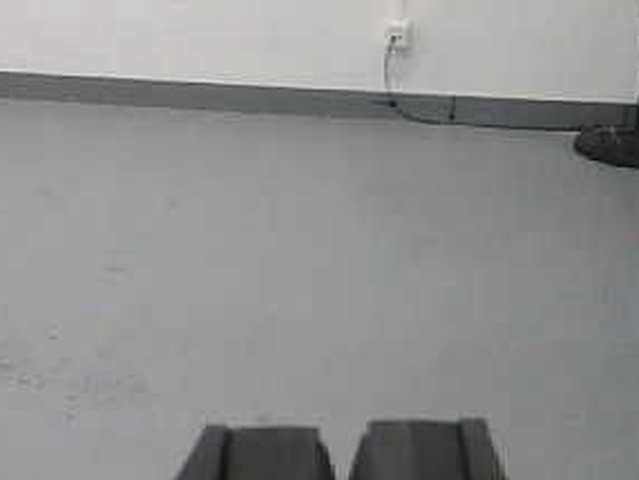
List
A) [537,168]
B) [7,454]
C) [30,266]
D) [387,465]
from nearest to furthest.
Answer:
[387,465], [7,454], [30,266], [537,168]

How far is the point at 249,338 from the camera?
2191 mm

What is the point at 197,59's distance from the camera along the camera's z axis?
3.75 meters

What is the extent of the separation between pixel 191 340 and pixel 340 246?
586 mm

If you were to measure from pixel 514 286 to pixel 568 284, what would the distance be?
0.13 meters

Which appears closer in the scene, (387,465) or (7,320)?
(387,465)

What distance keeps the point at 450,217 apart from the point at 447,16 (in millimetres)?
1000

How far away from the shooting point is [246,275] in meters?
2.48

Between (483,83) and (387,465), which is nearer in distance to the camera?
(387,465)

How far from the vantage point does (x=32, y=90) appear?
3853mm

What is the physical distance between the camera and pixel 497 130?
3.65 meters

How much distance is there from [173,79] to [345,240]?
134.3 cm

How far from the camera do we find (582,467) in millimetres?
1790

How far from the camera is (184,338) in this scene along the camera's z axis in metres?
2.18

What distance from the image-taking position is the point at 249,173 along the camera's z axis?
10.404 feet

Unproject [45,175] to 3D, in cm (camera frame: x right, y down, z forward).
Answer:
(-76.7, -18.2, 310.5)

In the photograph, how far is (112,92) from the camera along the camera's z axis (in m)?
3.82

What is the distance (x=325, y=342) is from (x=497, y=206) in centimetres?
94.6

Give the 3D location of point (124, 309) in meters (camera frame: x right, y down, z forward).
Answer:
(-0.408, 0.145, 2.313)

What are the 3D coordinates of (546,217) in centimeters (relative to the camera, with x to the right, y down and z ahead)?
(59.6, -5.9, 289.1)

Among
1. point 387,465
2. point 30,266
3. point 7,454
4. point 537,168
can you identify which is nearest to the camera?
point 387,465

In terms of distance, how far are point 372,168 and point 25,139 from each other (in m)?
1.07

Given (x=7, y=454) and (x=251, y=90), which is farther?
(x=251, y=90)
